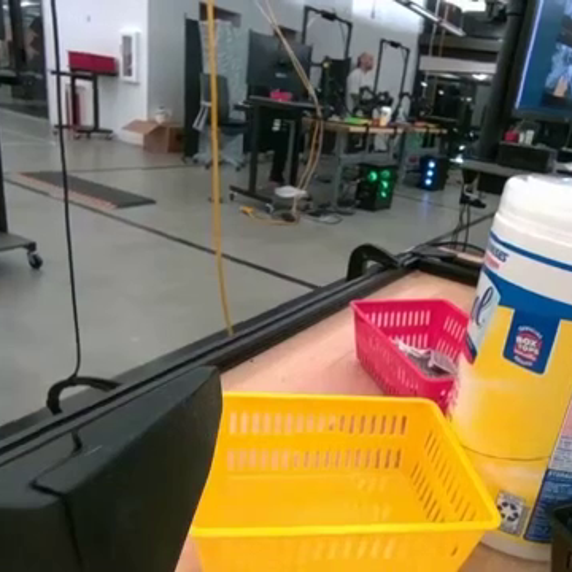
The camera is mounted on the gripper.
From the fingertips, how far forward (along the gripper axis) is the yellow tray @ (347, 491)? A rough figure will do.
roughly 17cm
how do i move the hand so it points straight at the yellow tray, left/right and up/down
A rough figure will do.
left: 1cm / down: 18cm
